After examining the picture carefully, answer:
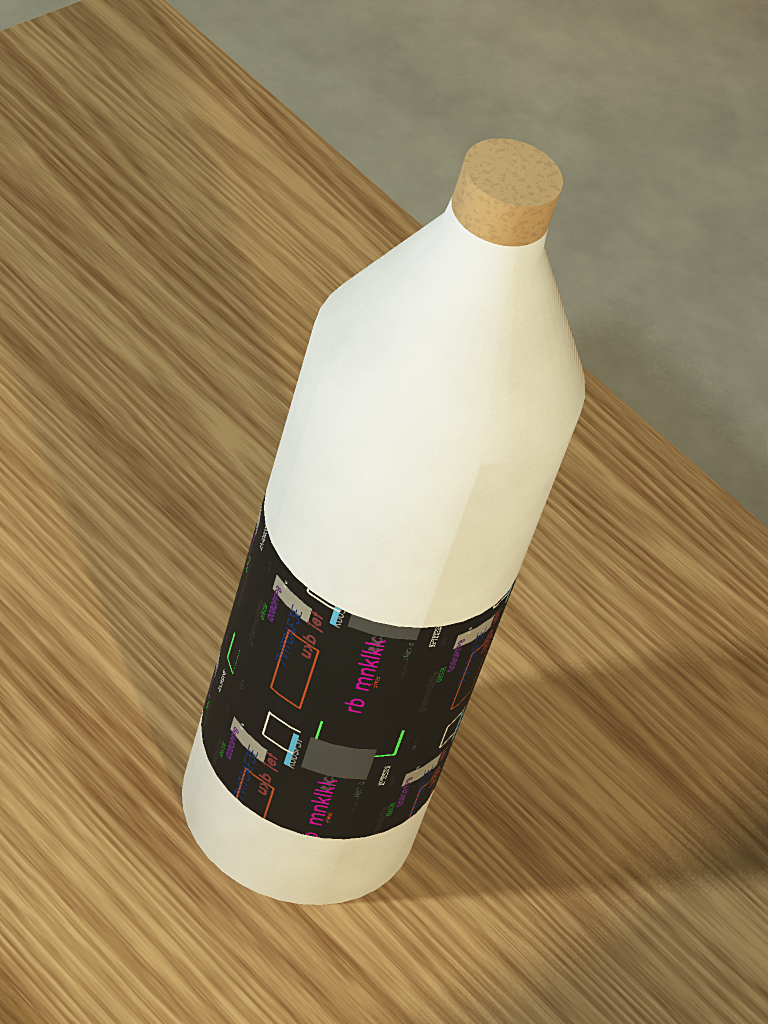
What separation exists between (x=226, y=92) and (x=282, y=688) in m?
0.46

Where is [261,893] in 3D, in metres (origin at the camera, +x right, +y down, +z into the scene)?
(-0.044, 0.137, 1.052)

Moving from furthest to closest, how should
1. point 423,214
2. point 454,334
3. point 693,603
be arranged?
point 423,214 > point 693,603 > point 454,334

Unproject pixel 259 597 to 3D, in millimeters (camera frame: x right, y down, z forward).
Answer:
(-41, 28, 973)

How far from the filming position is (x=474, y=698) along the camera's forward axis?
1139 millimetres

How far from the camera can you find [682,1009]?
3.478 ft

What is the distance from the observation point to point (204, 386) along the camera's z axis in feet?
4.01

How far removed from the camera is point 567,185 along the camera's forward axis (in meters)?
2.34

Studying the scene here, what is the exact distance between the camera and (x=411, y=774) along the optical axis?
101.2 centimetres

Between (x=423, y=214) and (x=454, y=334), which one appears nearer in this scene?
(x=454, y=334)

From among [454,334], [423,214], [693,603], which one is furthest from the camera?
[423,214]

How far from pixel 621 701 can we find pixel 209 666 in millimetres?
165

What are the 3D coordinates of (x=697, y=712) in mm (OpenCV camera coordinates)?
(124, 79, 1160)

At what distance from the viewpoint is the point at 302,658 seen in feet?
3.17

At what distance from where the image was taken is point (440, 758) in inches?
40.33

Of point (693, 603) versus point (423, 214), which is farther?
point (423, 214)

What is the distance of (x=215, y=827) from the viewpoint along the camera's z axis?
1.05 meters

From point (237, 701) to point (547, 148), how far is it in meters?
1.42

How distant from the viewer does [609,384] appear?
86.13 inches

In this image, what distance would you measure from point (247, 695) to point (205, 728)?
0.152 ft

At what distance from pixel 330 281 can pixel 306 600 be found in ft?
1.18

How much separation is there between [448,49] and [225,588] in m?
1.34
